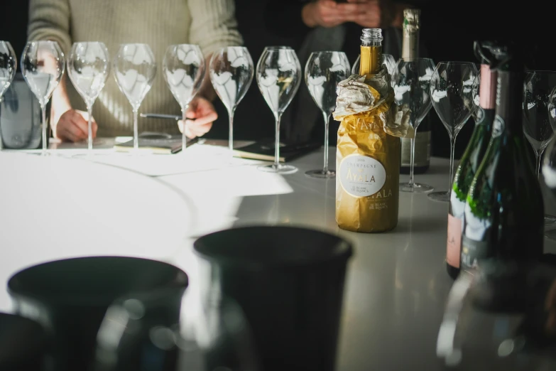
How wide is the gold foil wrapped bottle seen at 369,143 from the gripper's point of view? -> 0.11m.
Please work out how wide the empty wine glass seen at 452,104 is. -> 0.07m.
How far off is the dark green champagne bottle seen at 471,156 from whoever took this picture? -> 1.42m.
Given the pen seen at 164,116 and the gold foil wrapped bottle seen at 369,143, return the one farther from the camera. -> The pen.
What distance separates the gold foil wrapped bottle seen at 369,143 from the empty wine glass seen at 452,104? -> 0.31m.
